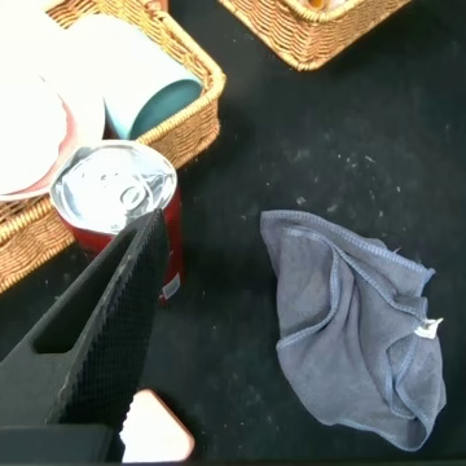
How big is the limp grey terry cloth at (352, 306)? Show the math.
True size ≈ 15.4 cm
Endpoints: (344, 229), (365, 430)
Apparent size = √((365 − 344)² + (430 − 229)²) = 202 px
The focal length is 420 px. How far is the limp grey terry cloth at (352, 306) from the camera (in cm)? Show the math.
Distance from the camera = focal length × true size ÷ apparent size = 420 × 15.4 ÷ 202 = 32.0 cm
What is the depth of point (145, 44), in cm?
32.2
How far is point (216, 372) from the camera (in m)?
0.314
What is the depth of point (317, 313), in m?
0.320
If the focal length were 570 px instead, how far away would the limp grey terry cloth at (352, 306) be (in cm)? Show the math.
Distance from the camera = focal length × true size ÷ apparent size = 570 × 15.4 ÷ 202 = 43.5 cm
